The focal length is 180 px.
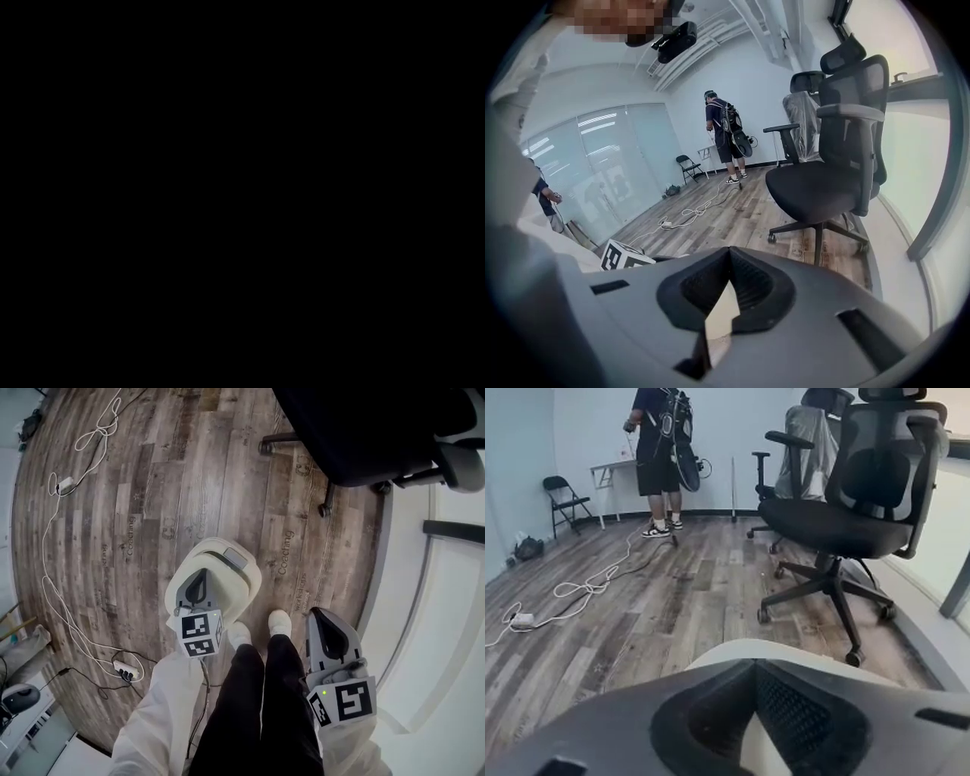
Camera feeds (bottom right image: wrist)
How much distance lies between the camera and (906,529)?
0.395m

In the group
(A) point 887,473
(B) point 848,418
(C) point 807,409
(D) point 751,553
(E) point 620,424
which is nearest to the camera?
(A) point 887,473

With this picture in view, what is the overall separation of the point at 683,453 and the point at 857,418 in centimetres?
134.8

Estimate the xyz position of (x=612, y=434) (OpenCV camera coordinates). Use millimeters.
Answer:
(-1498, -1785, 1680)

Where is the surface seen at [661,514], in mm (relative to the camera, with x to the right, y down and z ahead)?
(-626, -610, 1578)

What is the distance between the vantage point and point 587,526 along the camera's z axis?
2205 mm

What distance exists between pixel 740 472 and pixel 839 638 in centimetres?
210.2

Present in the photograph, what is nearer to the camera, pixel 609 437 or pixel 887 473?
pixel 887 473

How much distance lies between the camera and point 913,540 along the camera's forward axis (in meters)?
0.374

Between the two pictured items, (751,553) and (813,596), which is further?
(751,553)

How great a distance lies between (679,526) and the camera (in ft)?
6.094

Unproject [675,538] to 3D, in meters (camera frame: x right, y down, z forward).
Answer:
(-0.450, -0.363, 1.507)

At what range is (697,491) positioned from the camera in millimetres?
2144

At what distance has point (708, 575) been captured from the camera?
3.585ft

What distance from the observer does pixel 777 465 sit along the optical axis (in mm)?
1916

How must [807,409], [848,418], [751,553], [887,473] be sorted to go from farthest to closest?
[751,553] → [807,409] → [848,418] → [887,473]

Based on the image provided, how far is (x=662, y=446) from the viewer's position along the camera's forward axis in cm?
122.2

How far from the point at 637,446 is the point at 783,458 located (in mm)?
1219

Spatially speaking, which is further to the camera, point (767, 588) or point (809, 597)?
point (767, 588)

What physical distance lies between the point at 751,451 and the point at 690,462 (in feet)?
2.943

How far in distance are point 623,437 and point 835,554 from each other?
267.0cm

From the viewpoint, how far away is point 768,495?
4.057 ft

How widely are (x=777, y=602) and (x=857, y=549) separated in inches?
16.64
